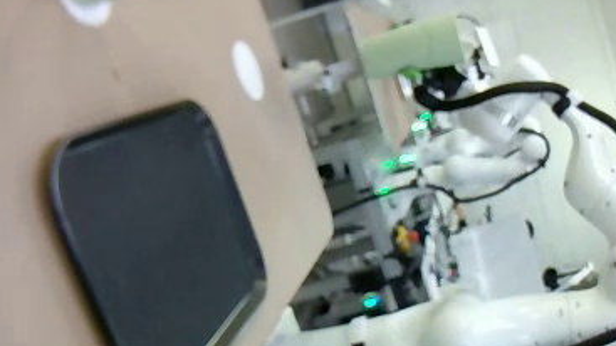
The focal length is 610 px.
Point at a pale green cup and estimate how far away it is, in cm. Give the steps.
Pixel: (428, 42)
Edges: (361, 57), (460, 37)
Apparent span = sqrt((460 - 361)^2 + (57 - 37)^2) = 101 px
True span ≈ 16.5 cm
Depth = focal length * true span / apparent span = 610 * 16.5 / 101 = 99.7 cm
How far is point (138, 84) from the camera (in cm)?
60.7
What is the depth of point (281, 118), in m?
1.041
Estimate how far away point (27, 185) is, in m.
0.411
